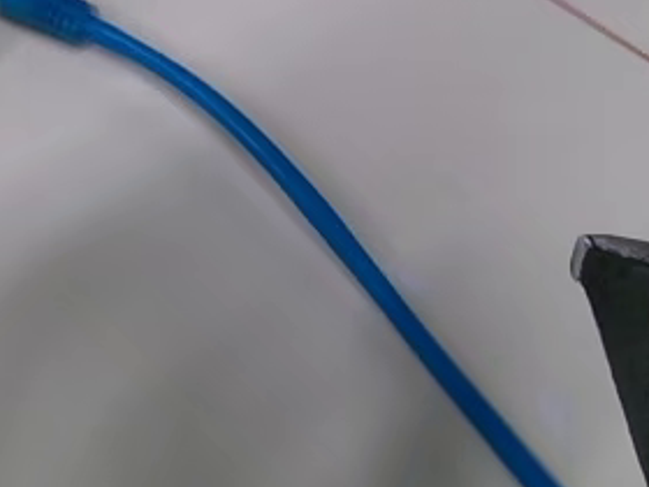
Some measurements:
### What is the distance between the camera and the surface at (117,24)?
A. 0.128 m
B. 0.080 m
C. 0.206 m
C

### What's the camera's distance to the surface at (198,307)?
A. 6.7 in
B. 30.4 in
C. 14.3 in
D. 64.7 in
A

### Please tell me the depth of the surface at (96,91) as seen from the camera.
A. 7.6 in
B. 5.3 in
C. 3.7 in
A

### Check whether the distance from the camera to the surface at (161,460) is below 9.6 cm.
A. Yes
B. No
B

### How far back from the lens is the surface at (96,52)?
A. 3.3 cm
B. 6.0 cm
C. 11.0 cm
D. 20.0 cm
D

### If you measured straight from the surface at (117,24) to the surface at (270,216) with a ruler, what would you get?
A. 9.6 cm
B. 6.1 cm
B

